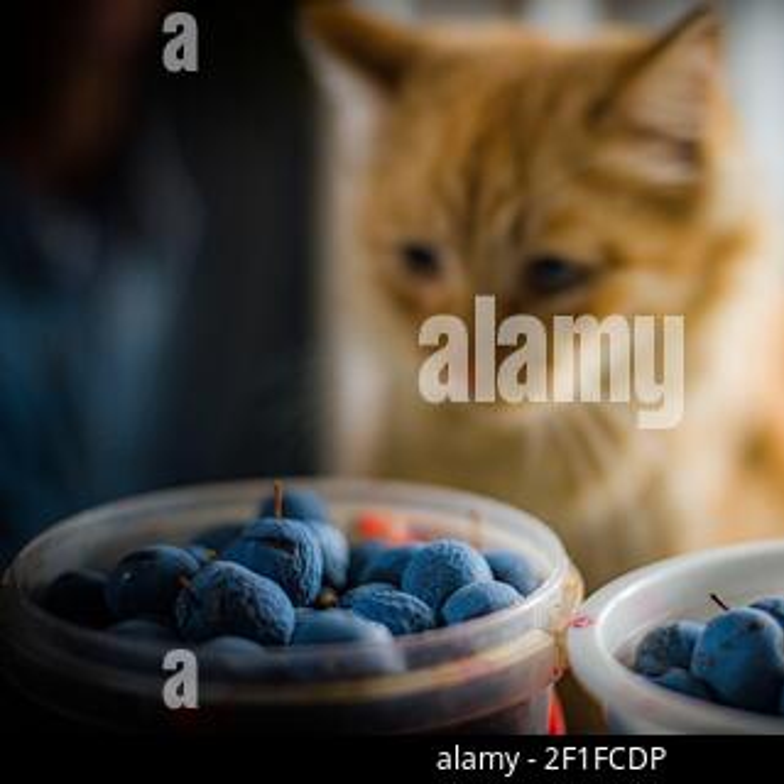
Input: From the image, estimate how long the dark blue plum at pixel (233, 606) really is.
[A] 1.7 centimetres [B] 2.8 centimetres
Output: [B]
